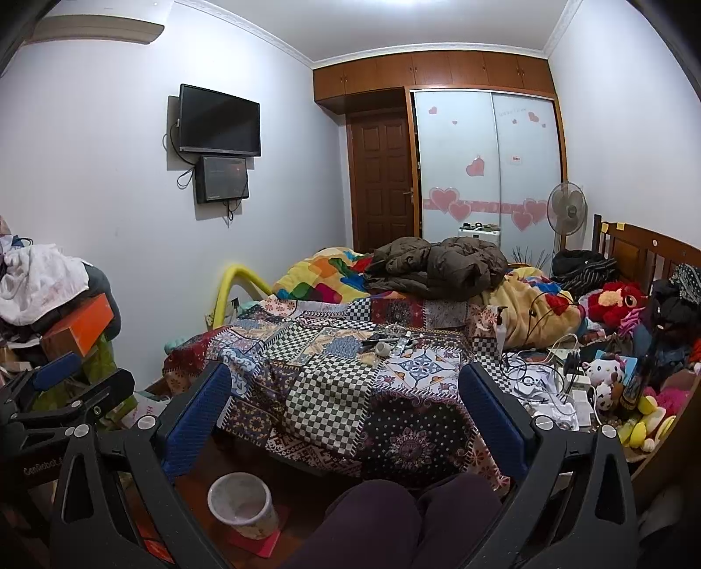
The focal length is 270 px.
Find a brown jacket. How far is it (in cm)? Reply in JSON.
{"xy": [456, 267], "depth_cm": 80.6}
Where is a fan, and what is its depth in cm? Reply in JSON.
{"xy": [565, 202], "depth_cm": 144.1}
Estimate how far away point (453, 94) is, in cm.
190.8
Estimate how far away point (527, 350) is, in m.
0.783
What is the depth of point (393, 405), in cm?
56.1
